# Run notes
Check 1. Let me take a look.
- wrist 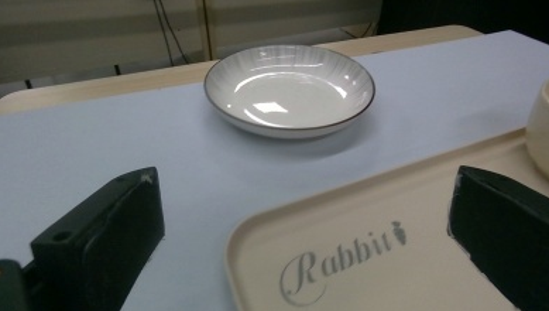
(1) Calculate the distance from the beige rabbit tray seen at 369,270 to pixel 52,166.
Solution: 11.0 inches
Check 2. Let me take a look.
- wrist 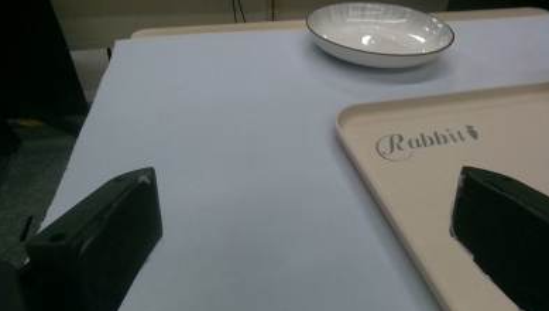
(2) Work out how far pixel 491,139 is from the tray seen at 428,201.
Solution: 4.3 inches
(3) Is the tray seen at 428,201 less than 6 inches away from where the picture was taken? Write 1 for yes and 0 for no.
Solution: 0
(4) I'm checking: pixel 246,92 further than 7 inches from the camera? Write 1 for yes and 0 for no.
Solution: 1
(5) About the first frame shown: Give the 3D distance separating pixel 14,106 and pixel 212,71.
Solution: 10.4 inches
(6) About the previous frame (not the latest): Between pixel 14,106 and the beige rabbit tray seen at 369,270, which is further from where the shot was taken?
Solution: pixel 14,106
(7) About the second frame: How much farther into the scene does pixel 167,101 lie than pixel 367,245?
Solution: 4.5 inches
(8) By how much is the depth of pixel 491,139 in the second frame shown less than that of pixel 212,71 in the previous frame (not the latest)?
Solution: 3.0 inches
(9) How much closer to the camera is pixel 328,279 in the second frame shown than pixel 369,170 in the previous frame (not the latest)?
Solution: 3.9 inches
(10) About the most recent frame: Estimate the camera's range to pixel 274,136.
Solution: 10.7 inches
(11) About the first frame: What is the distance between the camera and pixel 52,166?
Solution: 10.8 inches
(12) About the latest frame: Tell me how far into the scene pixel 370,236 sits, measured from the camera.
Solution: 7.9 inches
